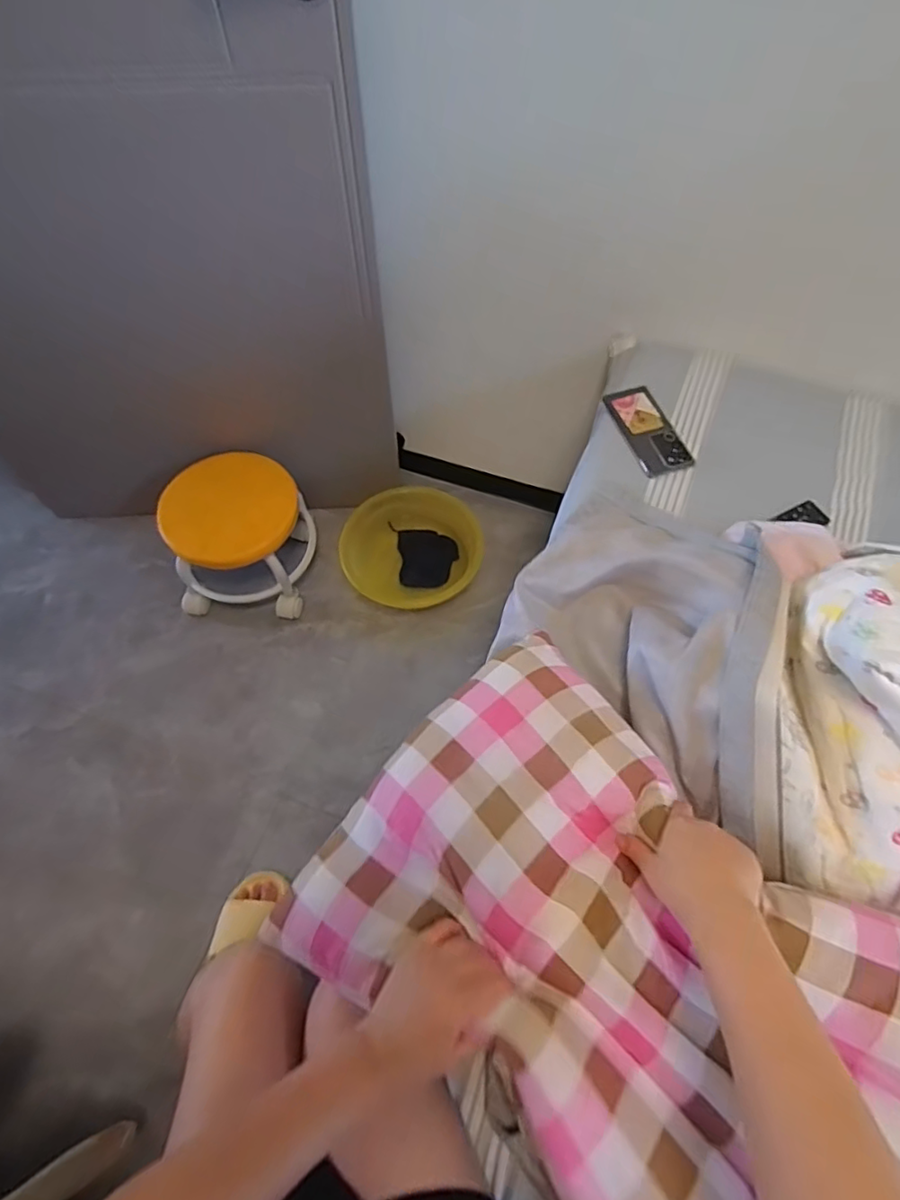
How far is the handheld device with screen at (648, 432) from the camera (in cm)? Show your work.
Edges: (622, 391), (673, 473)
Physical size ≈ 14.5 cm
Apparent size = sqrt((673 - 622)^2 + (473 - 391)^2) = 97 px
Focal length ≈ 590 px
Depth = focal length * physical size / apparent size = 590 * 14.5 / 97 = 88.2 cm
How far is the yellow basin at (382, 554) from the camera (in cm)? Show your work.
Edges: (338, 549), (483, 549)
Physical size ≈ 31.6 cm
Apparent size = 483 - 338 = 145 px
Depth = focal length * physical size / apparent size = 590 * 31.6 / 145 = 128.6 cm
